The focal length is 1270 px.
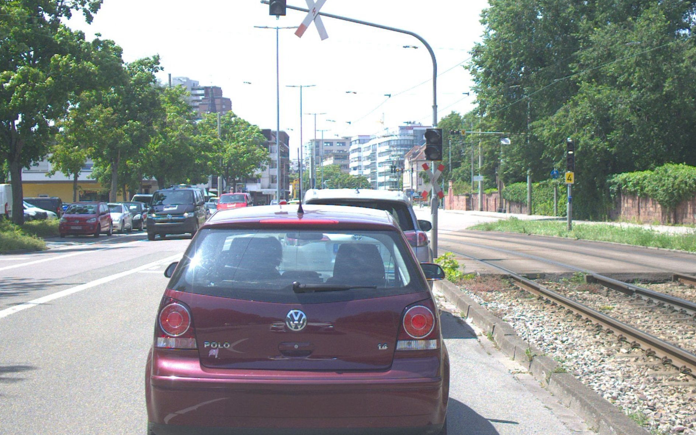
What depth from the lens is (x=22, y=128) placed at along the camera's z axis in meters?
52.1

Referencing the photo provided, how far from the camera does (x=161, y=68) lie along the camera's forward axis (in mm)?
71635

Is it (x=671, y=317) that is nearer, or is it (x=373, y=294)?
(x=373, y=294)

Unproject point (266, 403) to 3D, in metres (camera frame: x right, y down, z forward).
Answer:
(-0.40, 0.91, 6.29)

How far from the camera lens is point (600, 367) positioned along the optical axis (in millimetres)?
11557

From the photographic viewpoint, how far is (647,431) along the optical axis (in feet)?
26.2

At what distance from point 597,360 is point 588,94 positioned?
58.1 metres

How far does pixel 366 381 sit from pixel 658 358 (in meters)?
6.69

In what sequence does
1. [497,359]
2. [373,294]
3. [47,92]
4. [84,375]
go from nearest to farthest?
1. [373,294]
2. [84,375]
3. [497,359]
4. [47,92]

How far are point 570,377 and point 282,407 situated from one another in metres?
4.64

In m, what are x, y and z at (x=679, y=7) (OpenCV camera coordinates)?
(17.60, -11.04, 67.25)

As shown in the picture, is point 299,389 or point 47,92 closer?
point 299,389

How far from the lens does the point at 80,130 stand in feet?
200

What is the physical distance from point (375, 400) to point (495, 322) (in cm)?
898

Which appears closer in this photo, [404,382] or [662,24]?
[404,382]

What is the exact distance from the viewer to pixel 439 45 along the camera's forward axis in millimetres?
29132

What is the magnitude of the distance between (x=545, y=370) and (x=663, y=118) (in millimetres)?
57503

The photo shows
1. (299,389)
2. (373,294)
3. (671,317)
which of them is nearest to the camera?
(299,389)

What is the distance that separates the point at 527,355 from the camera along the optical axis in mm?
12213

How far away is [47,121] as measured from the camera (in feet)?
162

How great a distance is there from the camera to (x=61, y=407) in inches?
359

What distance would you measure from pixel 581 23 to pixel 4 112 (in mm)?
34564

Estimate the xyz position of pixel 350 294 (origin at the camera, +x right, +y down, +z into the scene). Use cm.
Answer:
(1, 38, 631)
